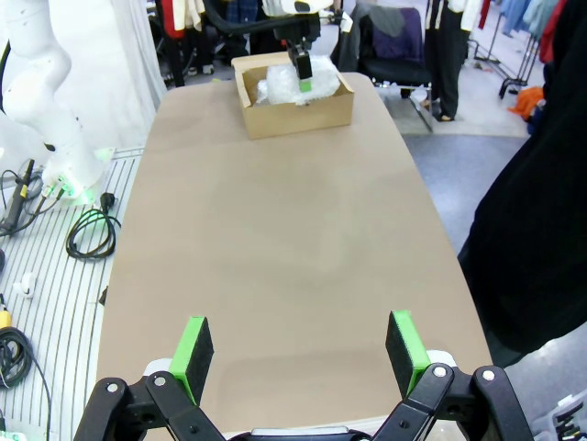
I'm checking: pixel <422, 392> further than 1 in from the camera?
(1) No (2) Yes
(2) Yes
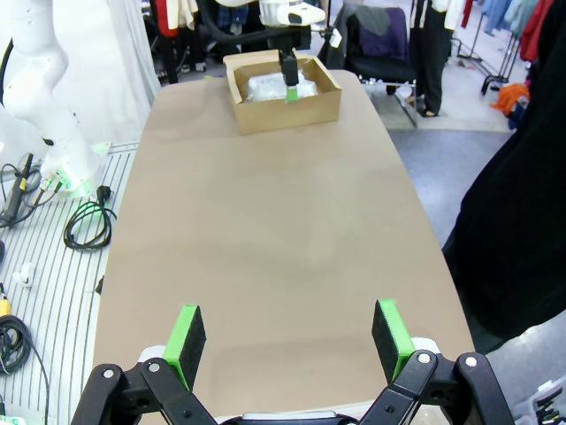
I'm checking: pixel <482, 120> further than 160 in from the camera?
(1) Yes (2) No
(2) No
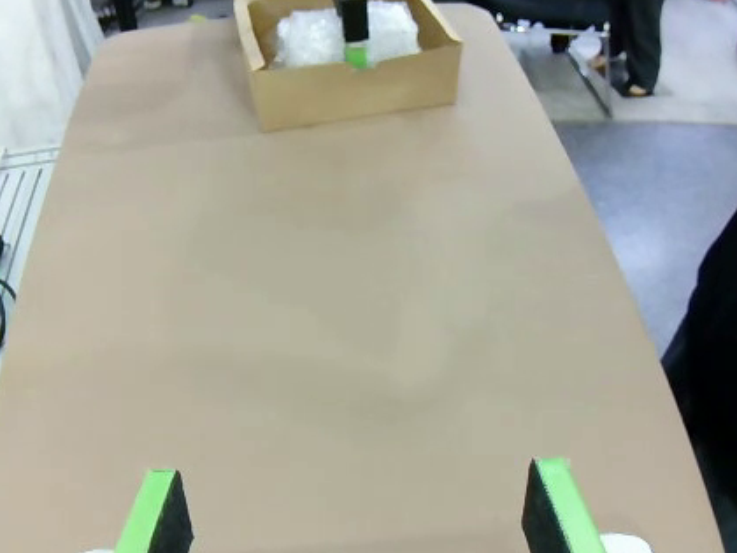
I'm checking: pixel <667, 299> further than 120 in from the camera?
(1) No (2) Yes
(1) No
